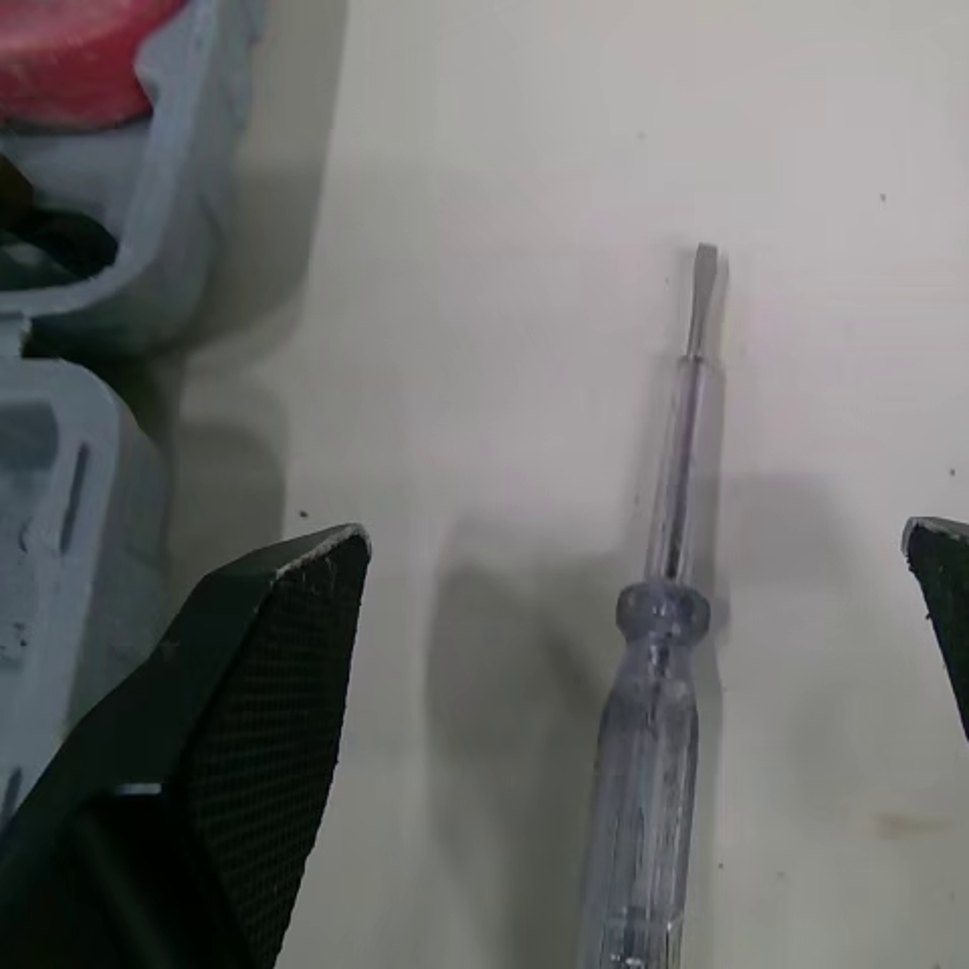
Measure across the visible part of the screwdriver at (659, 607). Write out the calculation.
Real size ~ 1.3 cm
Opposite edges: (617, 604), (709, 612)
Size in the image = sqrt((709 - 617)**2 + (612 - 604)**2) = 92 px
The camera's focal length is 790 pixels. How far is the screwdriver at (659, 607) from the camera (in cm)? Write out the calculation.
Distance from the camera = focal length * real size / size in the image = 790 * 1.3 / 92 = 11.2 cm
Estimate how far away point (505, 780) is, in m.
0.104
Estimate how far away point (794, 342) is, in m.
0.125
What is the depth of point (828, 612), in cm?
10.9
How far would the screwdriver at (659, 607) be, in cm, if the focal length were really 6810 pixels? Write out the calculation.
Distance from the camera = focal length * real size / size in the image = 6810 * 1.3 / 92 = 96.2 cm
